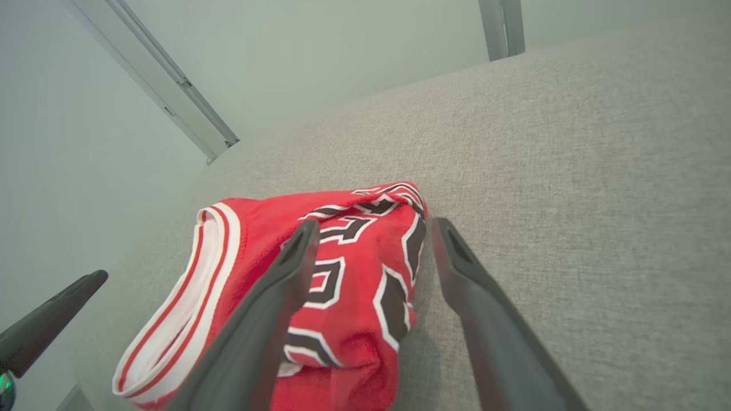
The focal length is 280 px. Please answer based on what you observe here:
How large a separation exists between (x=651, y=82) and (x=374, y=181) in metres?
0.207

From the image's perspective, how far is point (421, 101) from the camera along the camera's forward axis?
30.9 cm

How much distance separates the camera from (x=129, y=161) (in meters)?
0.801

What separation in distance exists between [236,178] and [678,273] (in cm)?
43.5

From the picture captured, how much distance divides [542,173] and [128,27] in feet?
3.566

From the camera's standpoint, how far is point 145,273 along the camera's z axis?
321 mm

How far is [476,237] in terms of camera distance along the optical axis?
0.163 m

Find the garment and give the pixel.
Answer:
(257,240)

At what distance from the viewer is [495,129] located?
0.222m

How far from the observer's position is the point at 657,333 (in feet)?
0.336

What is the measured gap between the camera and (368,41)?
2.035 ft

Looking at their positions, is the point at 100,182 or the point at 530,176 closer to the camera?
the point at 530,176

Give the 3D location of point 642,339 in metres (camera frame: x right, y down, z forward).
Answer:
(0.108, 0.052, 0.103)

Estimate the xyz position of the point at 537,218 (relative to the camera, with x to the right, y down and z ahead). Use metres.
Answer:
(0.095, 0.008, 0.152)

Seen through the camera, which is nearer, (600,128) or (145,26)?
(600,128)

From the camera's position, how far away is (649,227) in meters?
0.126

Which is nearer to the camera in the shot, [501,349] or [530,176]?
[501,349]

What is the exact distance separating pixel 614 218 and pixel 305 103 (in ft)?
2.641
